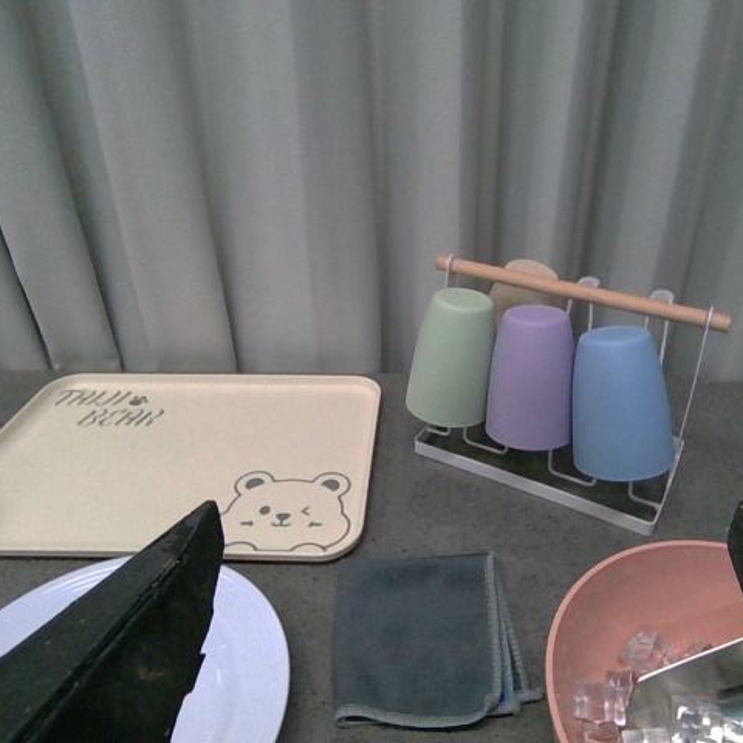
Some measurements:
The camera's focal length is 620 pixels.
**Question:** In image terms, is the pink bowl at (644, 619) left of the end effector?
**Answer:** no

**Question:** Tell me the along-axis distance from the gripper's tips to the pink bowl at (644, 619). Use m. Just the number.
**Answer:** 0.179

